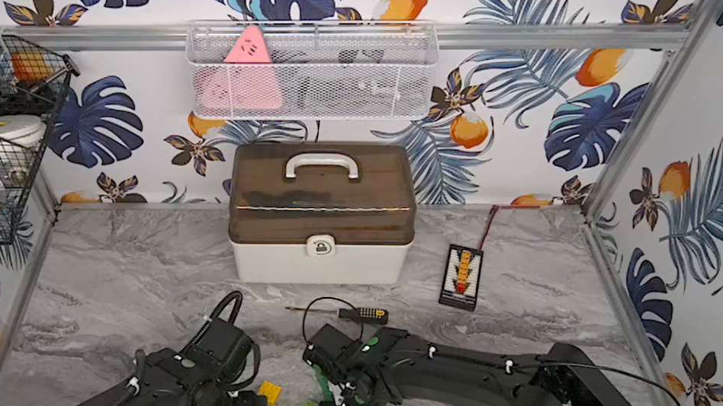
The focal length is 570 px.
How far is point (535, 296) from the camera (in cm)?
108.9
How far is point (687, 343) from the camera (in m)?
0.98
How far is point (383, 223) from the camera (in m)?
1.00
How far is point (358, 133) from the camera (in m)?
1.13
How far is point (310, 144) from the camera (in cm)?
114.4
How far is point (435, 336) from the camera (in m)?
1.04
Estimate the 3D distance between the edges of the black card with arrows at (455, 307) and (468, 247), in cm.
13.6
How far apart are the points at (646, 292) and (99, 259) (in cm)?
107.0
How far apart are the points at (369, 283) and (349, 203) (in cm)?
18.0
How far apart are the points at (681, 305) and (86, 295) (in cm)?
107.8
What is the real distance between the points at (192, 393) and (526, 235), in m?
0.86
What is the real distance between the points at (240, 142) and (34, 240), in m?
0.50
